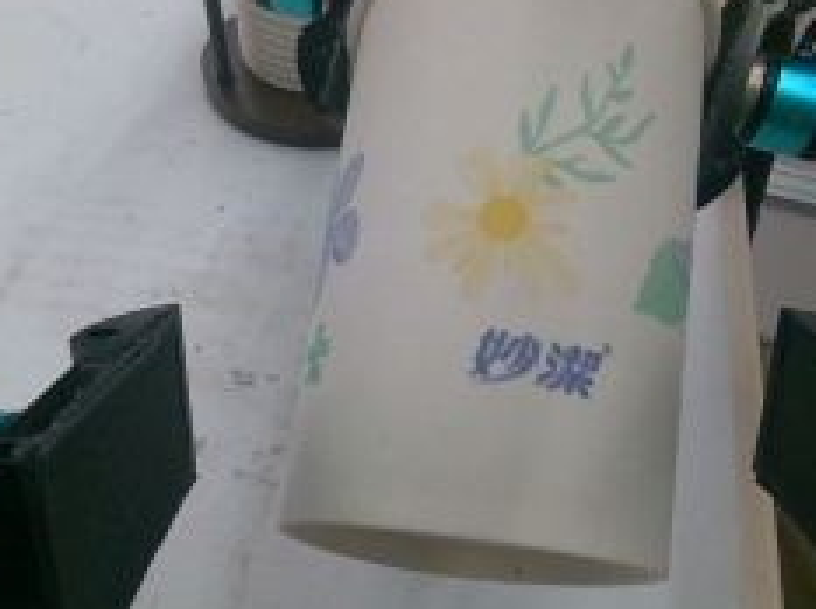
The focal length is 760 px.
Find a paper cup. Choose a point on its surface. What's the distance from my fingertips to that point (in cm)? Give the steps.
Where the fingertips would meet: at (471, 393), depth ~ 11.4 cm
Paper cup: at (485, 421), depth ~ 9.1 cm
Forward = object depth - fingertip depth = 9.1 - 11.4 = -2.3 cm
Right of the fingertips ~ 0.0 cm
Down from the fingertips ~ 0.2 cm
Total distance = sqrt(forward**2 + right**2 + down**2) = sqrt((-2.3)**2 + 0.0**2 + 0.2**2) = 2.3 cm
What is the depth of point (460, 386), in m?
0.092
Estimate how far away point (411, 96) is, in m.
0.103
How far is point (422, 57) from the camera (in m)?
0.104
